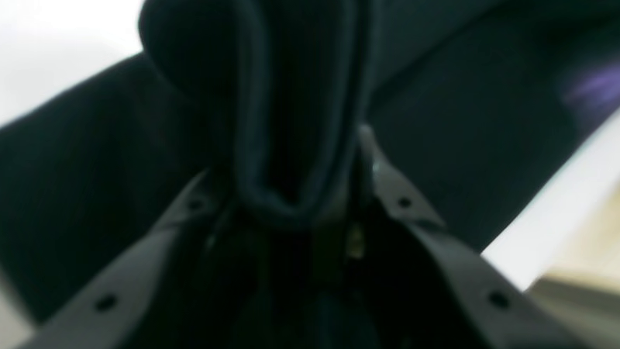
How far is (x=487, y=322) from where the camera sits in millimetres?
58

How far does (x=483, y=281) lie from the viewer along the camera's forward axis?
66mm

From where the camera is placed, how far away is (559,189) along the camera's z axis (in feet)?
0.776

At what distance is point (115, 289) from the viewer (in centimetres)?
6.4

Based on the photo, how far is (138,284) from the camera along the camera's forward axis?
65mm

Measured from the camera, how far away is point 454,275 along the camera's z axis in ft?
0.219
